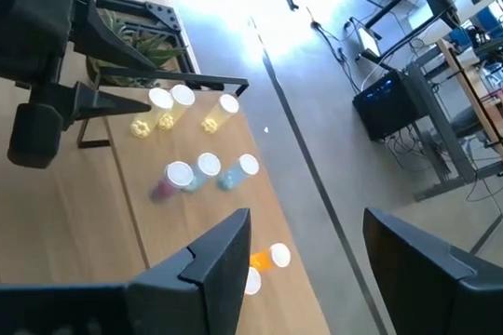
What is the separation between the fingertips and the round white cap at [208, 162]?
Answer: Roughly 229 mm.
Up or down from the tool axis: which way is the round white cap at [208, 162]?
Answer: Down.
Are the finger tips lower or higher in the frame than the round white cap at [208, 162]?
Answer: Lower.
